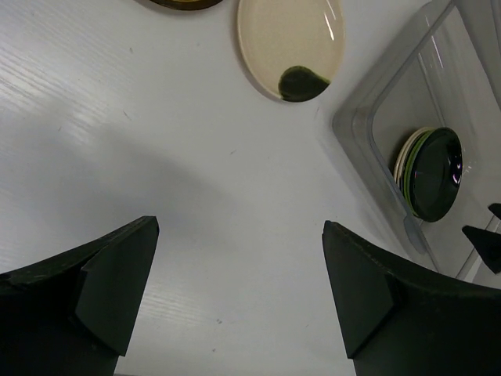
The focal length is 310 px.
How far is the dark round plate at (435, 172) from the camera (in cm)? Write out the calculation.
Actual size ~ 15.1 cm
Opposite edges: (423, 219), (448, 129)
Size in pixels = sqrt((448 - 423)**2 + (219 - 129)**2) = 93 px
Distance = focal length * actual size / size in pixels = 310 * 15.1 / 93 = 50.3 cm
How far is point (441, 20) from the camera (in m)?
0.457
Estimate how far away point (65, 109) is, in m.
0.252
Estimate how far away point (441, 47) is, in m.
0.505
